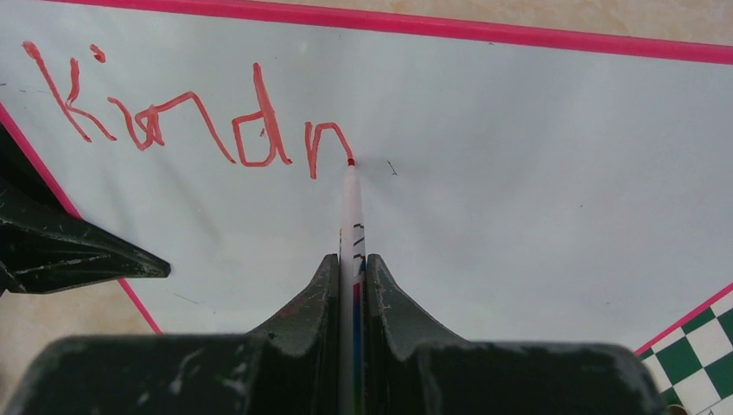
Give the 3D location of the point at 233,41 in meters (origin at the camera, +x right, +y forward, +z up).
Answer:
(-0.051, 0.143, 0.065)

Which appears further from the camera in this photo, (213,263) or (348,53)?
(213,263)

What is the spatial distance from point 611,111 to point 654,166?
0.143 ft

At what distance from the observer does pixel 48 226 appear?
0.669 ft

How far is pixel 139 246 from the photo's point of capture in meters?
0.24

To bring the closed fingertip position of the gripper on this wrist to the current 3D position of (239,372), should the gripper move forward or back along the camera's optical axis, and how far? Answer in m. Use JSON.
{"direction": "back", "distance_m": 0.117}

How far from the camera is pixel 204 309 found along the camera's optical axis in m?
0.29

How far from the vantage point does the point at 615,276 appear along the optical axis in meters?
0.24

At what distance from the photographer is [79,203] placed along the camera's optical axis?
0.21 metres

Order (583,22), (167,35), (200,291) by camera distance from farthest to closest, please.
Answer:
(583,22)
(200,291)
(167,35)

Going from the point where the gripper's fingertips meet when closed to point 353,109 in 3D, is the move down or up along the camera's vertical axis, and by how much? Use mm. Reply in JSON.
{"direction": "up", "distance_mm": 64}

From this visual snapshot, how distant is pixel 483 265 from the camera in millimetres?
238

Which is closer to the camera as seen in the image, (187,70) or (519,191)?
(187,70)

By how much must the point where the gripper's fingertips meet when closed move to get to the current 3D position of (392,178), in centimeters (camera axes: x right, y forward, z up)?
(1.7, 4.0, 3.6)

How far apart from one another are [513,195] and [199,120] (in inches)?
6.24

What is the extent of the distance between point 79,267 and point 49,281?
2.0 centimetres

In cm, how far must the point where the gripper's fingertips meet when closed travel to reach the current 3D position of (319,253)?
8.9

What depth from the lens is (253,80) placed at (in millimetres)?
155

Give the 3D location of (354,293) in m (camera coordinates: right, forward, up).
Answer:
(-0.004, 0.109, -0.024)

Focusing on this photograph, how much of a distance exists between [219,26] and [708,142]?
0.21 meters

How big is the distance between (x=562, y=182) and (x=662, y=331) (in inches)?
7.92

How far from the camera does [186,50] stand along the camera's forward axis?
14.6 centimetres

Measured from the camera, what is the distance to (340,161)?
0.18 meters

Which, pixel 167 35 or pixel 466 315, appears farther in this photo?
pixel 466 315

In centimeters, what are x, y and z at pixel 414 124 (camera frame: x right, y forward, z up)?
(2.1, 16.7, 3.8)

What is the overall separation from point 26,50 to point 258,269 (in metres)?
0.16

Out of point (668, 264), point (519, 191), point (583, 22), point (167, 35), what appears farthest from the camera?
point (583, 22)
